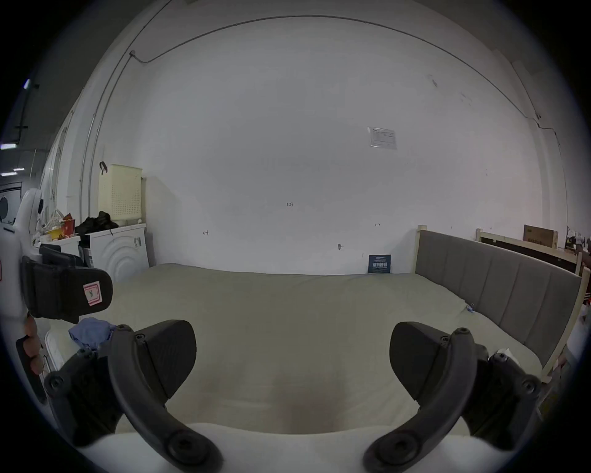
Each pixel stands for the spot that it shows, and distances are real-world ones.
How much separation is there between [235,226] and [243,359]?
919 millimetres

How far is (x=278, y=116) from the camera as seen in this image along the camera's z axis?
1.056 m

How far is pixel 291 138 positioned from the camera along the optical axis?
1.076m

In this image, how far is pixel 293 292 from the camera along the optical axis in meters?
0.871

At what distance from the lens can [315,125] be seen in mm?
1053

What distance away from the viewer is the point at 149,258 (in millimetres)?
1279

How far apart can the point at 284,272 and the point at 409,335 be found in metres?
1.154

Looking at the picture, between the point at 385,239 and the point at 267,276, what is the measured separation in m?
0.852

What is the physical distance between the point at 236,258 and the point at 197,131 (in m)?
1.075

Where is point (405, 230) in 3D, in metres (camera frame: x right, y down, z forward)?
(0.792, -0.044, 1.101)

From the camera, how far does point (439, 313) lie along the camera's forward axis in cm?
51.5

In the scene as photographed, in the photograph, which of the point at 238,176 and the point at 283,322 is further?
the point at 238,176

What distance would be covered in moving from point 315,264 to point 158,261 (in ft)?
4.554

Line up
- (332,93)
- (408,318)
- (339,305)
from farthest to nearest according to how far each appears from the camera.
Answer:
(332,93), (339,305), (408,318)

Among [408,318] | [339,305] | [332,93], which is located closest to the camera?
[408,318]

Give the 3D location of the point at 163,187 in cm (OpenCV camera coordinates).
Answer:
(-112.2, -41.7, 117.9)

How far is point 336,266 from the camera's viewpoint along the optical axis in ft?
3.842

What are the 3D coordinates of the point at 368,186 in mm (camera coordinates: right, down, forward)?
(496, -339, 1088)

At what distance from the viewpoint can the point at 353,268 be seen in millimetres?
1166

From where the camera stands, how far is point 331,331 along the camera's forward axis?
1.777 ft

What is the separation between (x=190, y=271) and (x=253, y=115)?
123.4 cm

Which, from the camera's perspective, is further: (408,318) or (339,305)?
(339,305)

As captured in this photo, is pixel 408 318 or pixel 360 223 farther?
pixel 360 223
